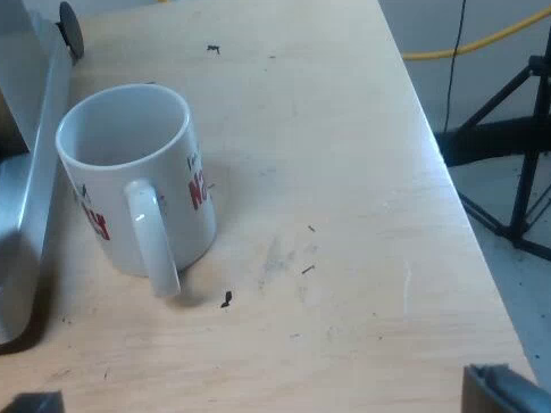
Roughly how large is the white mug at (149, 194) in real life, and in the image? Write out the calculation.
Actual size ≈ 12.3 cm
Endpoints: (107, 90), (179, 269)
Size in pixels = √((179 − 107)² + (269 − 90)²) = 193 px
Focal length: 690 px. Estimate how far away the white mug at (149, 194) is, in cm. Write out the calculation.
Depth = focal length × actual size / size in pixels = 690 × 12.3 / 193 = 44.0 cm
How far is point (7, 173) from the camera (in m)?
0.469
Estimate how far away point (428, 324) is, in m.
0.408
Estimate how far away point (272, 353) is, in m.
0.409
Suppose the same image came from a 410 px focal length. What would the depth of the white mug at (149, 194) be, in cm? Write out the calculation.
Depth = focal length × actual size / size in pixels = 410 × 12.3 / 193 = 26.1 cm
